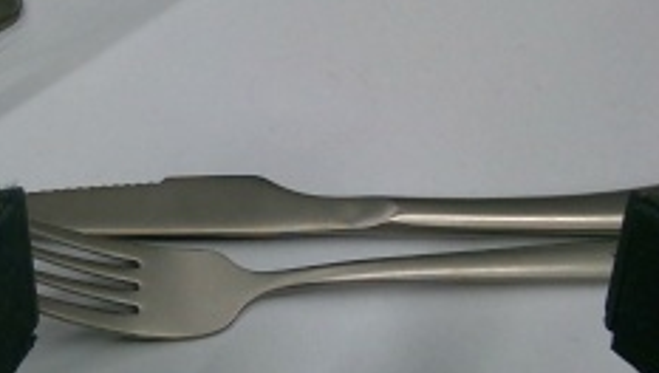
estimated depth of point (154,303) = 13.8 centimeters
point (448,357) vs point (131,103) farther = Point (131,103)
estimated depth of point (586,210) = 17.7 centimeters
camera depth of point (21,128) = 16.5 centimeters
point (581,300) distance from viewpoint = 16.2 centimeters
point (38,57) distance from lens = 18.3 centimeters
